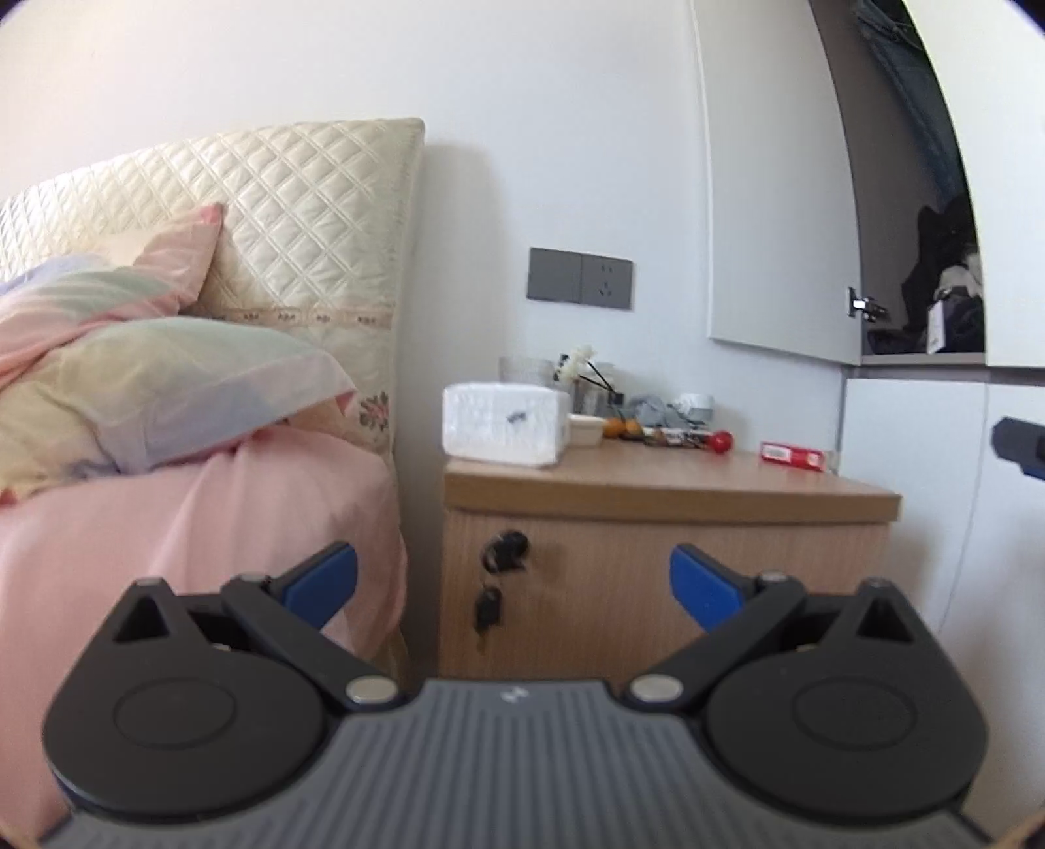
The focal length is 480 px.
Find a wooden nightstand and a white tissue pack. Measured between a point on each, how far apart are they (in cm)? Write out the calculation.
Wooden nightstand: pixel (653, 568), depth: about 32.8 cm
White tissue pack: pixel (503, 425), depth: about 35.3 cm
Gap in the image plane: about 14.9 cm
Depth gap = 35.3 - 32.8 = 2.5 cm
Distance = sqrt(gap in the image plane^2 + depth gap^2) = sqrt(14.9^2 + 2.5^2) = 15.1 cm
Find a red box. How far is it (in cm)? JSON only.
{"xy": [793, 453], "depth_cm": 47.7}
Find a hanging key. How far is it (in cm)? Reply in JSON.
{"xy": [490, 607], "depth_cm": 30.0}
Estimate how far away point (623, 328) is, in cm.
75.1
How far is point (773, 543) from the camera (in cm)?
33.1
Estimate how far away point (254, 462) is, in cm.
32.5
